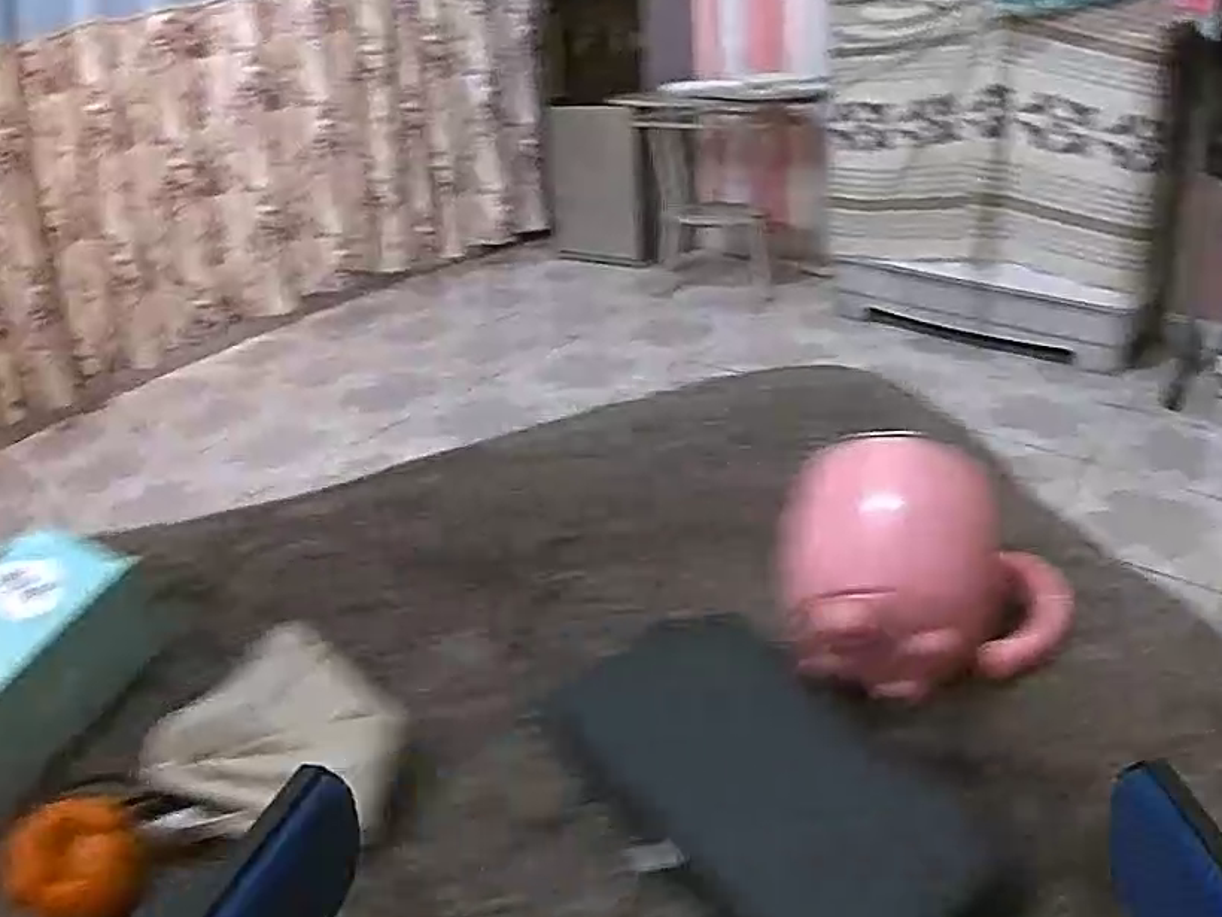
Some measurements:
Operator: If the crumpled beige wad at [280, 723] and the orange scrap at [72, 858] traded places, would the orange scrap at [72, 858] then be on the right or left of the crumpled beige wad at [280, 723] in the photo?
Robot: Right
Operator: Drawing a vertical line through the orange scrap at [72, 858], how many of the pink mug at [899, 559] and the orange scrap at [72, 858] lie strictly to its left in the picture: none or one?
Robot: None
Operator: Tapping the crumpled beige wad at [280, 723] on its right edge sends it which way, toward the centre or away from the centre of the image?
Robot: Away from the centre
